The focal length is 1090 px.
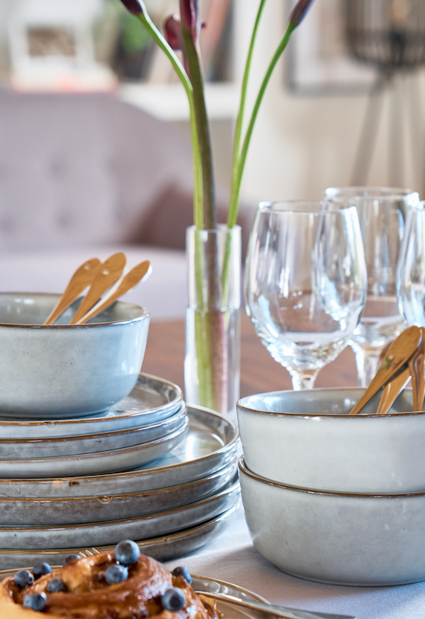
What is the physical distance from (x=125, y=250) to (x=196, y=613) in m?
2.84

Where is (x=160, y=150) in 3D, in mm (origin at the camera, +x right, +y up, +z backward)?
(-170, 524, -3585)

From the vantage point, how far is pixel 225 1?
14.1 feet

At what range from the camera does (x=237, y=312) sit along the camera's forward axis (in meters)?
0.98

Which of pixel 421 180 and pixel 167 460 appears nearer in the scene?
pixel 167 460

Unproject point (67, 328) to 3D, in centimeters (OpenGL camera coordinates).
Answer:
(-9, -1, -69)

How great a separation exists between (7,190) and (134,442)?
2.74 metres

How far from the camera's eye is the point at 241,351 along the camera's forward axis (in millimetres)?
1361

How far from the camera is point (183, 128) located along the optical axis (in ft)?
15.4

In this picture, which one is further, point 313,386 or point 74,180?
point 74,180

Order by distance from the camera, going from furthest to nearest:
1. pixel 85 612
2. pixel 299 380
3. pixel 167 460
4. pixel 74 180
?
pixel 74 180, pixel 299 380, pixel 167 460, pixel 85 612

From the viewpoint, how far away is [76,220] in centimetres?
345

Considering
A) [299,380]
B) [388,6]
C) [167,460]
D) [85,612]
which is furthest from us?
[388,6]

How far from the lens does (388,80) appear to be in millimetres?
4381

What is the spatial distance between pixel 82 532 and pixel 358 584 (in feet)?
0.56

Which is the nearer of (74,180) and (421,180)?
(74,180)

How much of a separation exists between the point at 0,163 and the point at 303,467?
2.86 metres

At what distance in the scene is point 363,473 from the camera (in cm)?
63

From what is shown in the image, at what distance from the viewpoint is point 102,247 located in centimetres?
339

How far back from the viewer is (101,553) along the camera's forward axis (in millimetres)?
555

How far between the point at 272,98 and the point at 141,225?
128 cm

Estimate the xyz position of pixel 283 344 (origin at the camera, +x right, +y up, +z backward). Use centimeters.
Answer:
(6, -3, -87)

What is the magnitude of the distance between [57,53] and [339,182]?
54.9 inches
